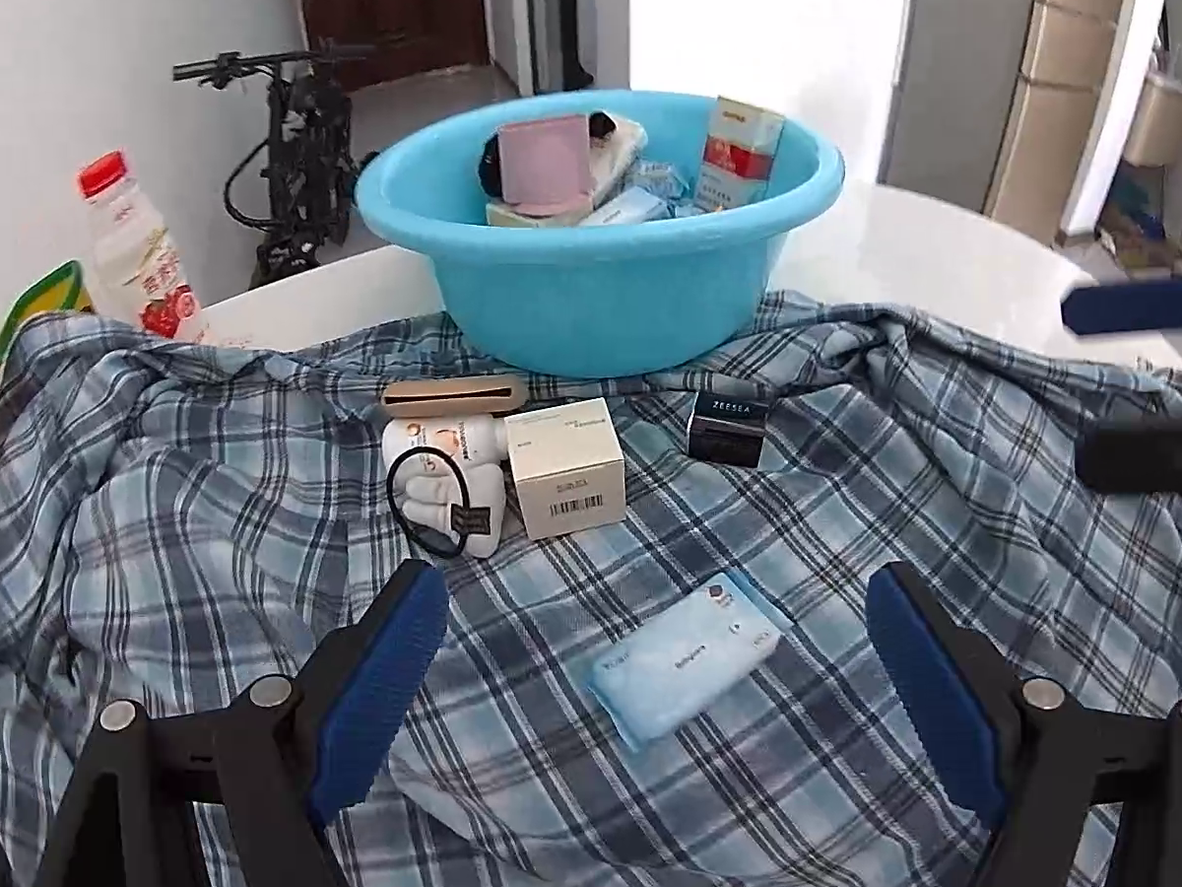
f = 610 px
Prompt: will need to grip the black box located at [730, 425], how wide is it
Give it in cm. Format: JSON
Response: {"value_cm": 4.0}

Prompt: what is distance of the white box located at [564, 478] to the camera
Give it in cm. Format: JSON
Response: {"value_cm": 26.6}

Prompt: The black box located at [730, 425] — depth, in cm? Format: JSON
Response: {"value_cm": 31.4}

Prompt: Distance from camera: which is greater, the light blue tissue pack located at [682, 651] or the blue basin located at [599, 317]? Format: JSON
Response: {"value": "blue basin"}

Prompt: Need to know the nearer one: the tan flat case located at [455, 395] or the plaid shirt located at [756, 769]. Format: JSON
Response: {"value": "plaid shirt"}

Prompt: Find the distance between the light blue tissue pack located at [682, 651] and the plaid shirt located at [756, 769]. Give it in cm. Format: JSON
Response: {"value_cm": 6.2}

